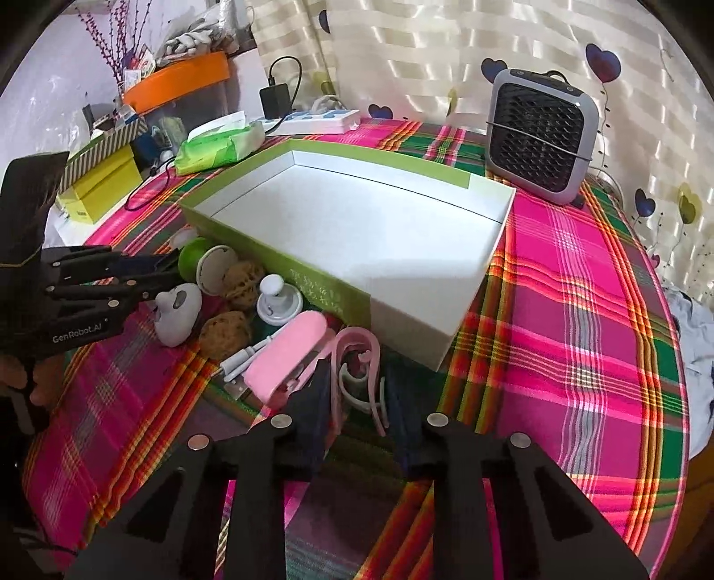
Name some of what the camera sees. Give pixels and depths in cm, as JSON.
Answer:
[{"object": "pink plastic clip", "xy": [357, 357], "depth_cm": 12.1}]

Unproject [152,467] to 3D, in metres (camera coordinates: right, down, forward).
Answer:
(-0.110, 0.091, 0.097)

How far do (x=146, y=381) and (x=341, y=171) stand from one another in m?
0.25

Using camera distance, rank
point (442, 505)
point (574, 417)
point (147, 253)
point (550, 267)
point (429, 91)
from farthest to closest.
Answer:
1. point (429, 91)
2. point (147, 253)
3. point (550, 267)
4. point (574, 417)
5. point (442, 505)

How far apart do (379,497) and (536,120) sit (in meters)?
0.32

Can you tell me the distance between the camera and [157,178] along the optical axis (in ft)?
1.22

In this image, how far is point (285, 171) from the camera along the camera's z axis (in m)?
0.28

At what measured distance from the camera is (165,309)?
14.3cm

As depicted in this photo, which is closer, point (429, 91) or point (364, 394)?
point (364, 394)

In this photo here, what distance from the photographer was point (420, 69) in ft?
1.04

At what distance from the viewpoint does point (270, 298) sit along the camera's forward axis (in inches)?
5.27

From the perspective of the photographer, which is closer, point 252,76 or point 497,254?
point 497,254

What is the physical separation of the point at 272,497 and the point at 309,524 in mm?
62

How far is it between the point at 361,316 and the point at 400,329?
2.1 cm

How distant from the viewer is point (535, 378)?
0.385 feet

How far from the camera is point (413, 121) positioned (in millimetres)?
405

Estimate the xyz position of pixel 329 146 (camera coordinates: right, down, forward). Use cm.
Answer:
(-2.6, -14.9, 23.8)

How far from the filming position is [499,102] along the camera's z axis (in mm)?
197
